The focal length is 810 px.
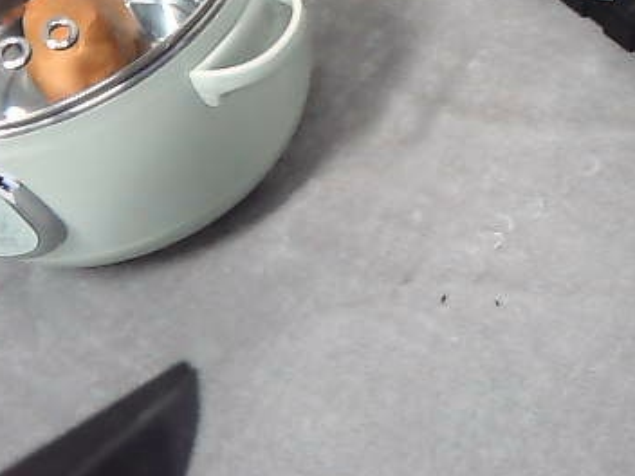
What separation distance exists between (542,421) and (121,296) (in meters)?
0.245

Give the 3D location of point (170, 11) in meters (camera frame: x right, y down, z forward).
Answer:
(-0.095, -0.148, 0.543)

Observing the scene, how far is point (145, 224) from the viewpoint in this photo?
17.56 inches

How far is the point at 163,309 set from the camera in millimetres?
475

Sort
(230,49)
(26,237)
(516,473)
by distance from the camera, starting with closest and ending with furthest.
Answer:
1. (516,473)
2. (230,49)
3. (26,237)

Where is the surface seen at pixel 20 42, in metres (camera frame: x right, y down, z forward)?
(-0.184, -0.123, 0.535)

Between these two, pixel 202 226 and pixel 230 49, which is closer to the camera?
pixel 230 49

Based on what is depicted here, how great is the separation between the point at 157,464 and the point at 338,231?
1.192ft

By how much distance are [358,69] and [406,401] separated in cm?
23.2

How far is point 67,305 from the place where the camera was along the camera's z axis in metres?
0.493

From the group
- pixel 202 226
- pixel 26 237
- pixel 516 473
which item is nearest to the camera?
pixel 516 473

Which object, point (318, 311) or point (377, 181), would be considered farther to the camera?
point (377, 181)

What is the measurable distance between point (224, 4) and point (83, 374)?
0.213 m

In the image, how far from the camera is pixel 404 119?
1.657 feet

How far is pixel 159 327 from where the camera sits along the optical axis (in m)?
0.470

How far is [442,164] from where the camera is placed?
0.481 metres

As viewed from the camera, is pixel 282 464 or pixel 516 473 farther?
pixel 282 464

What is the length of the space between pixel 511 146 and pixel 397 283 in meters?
0.112

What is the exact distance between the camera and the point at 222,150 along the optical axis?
43.7 cm

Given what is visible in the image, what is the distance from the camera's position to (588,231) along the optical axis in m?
0.435

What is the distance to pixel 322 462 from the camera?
407 mm

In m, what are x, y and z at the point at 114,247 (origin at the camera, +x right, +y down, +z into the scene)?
(-0.107, 0.005, 0.457)

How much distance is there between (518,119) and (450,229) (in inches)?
3.46
